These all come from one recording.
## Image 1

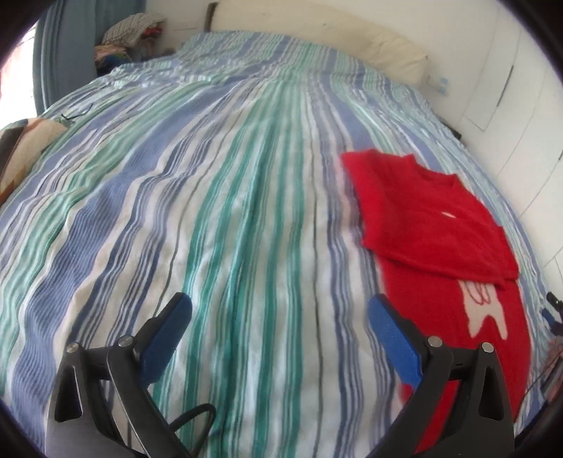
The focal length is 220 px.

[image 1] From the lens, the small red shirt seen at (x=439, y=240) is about 21.7 centimetres away.
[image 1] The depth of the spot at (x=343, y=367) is 12.2 centimetres.
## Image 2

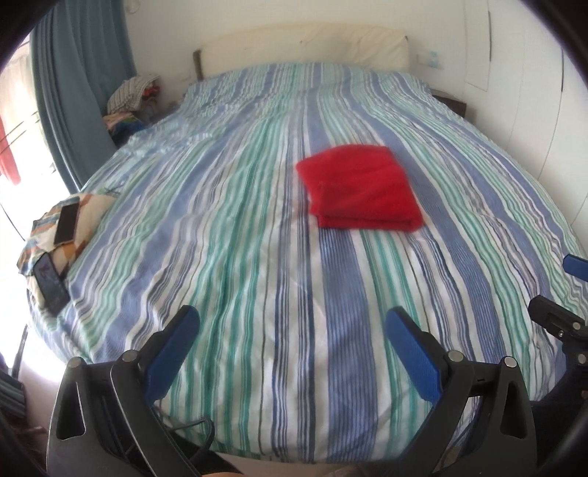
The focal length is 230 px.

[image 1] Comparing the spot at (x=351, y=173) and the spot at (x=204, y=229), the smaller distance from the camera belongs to the spot at (x=204, y=229).
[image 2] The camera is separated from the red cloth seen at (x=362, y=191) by 37.5 centimetres.
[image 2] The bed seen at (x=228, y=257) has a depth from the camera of 32.9 centimetres.
